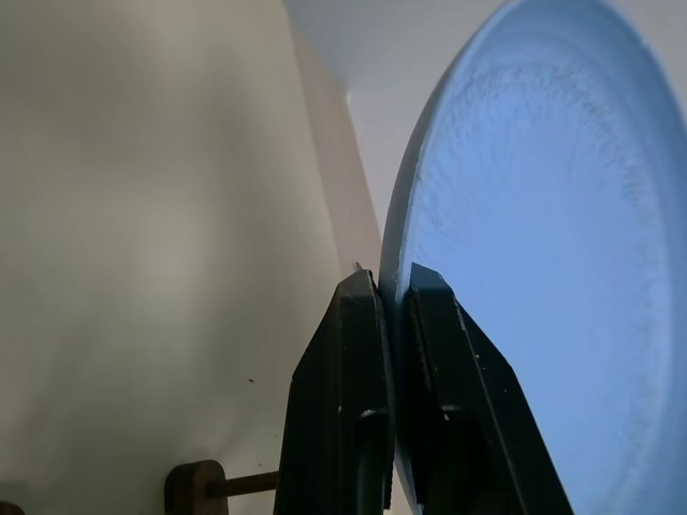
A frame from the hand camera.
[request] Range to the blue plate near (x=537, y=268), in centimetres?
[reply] 14.5 centimetres
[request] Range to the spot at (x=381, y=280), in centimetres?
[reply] 8.6 centimetres
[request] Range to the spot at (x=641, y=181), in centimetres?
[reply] 18.1 centimetres
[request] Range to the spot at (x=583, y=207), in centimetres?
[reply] 16.4 centimetres
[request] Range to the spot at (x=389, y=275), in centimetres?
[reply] 8.3 centimetres
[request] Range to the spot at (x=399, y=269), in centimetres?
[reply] 7.9 centimetres
